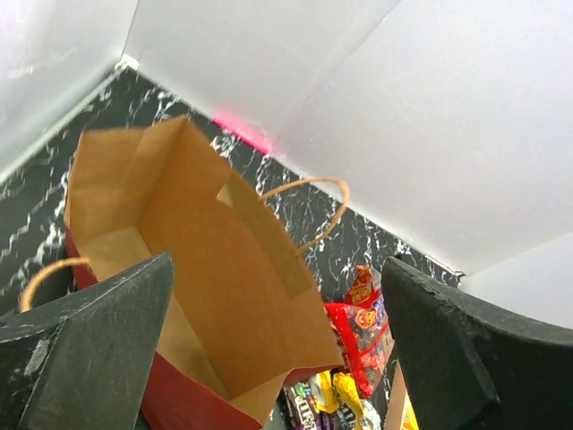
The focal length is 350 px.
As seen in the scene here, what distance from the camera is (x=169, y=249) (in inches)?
20.68

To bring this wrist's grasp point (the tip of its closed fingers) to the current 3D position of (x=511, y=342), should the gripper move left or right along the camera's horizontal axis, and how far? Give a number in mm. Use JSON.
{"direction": "right", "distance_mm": 45}

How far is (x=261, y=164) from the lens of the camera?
2.818 feet

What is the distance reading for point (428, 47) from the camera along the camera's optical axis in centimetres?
69.4

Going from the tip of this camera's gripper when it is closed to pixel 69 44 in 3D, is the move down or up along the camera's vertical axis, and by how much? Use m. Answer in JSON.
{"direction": "up", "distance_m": 0.287}

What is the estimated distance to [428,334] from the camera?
0.10 m

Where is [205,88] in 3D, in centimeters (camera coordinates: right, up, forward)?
(-17.4, 30.1, 81.4)

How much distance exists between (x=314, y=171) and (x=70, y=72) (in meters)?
0.58

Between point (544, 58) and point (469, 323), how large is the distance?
0.83m

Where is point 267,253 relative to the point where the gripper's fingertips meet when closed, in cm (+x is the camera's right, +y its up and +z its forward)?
(-1.3, -2.2, 25.8)

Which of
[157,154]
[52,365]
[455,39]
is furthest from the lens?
[455,39]

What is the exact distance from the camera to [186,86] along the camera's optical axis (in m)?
0.82

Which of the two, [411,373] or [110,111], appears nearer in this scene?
[411,373]

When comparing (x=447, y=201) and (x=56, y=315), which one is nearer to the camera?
(x=56, y=315)

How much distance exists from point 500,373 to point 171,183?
1.486ft

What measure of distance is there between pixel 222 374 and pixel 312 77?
24.16 inches

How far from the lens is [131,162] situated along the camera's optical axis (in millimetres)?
417

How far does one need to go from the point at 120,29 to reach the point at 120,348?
0.77 m

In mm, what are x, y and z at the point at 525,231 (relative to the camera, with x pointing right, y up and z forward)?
(696, -40, 981)

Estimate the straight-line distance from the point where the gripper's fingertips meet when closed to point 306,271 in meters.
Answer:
0.24

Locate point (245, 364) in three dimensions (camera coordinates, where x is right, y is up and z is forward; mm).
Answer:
(-45, -193, 461)

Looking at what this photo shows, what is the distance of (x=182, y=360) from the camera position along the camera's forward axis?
1.650ft

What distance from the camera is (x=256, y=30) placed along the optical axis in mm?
713

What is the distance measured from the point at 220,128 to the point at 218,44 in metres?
0.18

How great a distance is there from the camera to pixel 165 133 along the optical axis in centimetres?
41.2

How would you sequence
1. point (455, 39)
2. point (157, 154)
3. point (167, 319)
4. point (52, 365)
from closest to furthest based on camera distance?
point (52, 365)
point (157, 154)
point (167, 319)
point (455, 39)

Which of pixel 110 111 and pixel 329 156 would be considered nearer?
pixel 110 111
